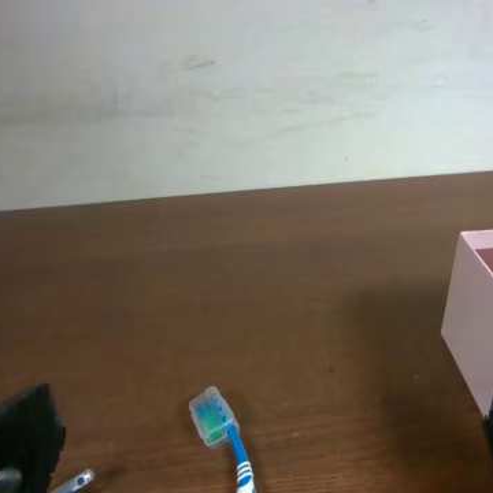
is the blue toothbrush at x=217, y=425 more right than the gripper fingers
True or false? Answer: false
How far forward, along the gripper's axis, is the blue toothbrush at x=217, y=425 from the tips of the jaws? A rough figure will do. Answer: It's 5 in.
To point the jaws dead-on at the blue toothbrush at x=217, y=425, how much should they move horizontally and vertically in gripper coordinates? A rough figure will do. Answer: It's 1 in left and 6 in down in the gripper's frame.
